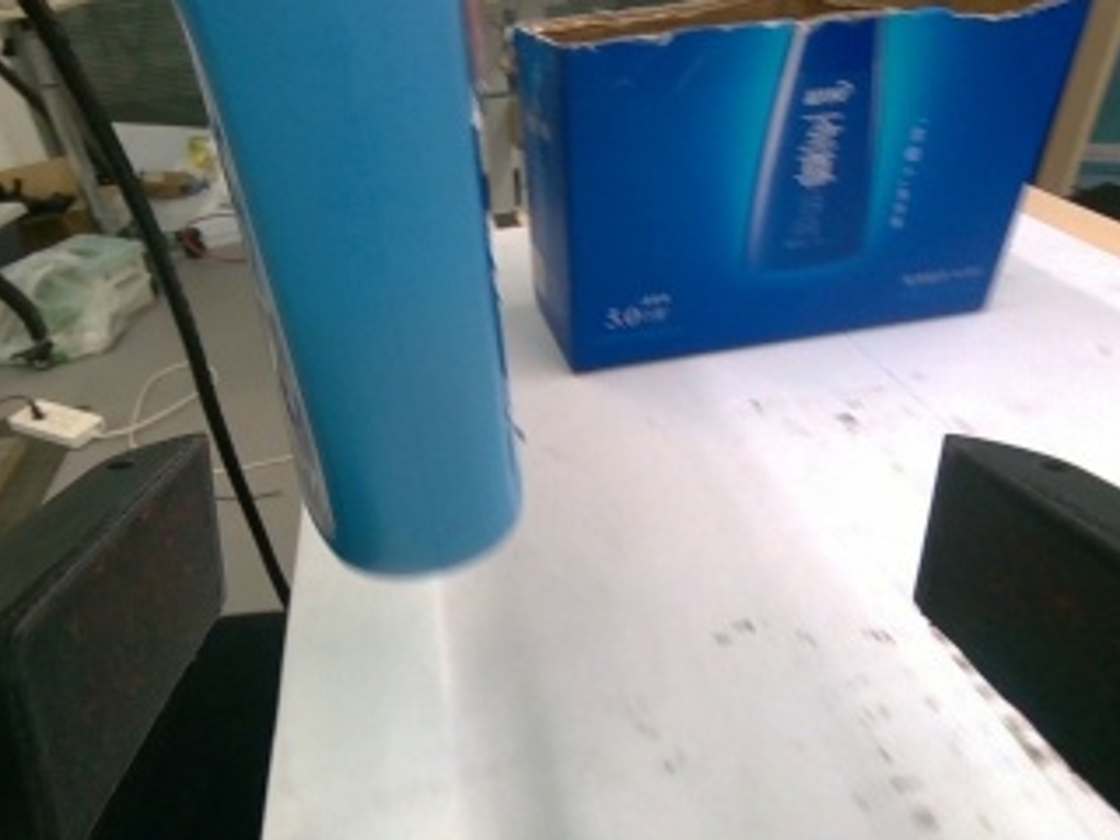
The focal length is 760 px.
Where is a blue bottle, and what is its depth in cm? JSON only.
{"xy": [334, 78], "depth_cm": 9.3}
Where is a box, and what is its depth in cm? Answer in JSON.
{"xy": [782, 148], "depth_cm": 36.0}
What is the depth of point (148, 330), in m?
2.120
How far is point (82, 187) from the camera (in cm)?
254.9
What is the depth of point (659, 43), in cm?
32.6
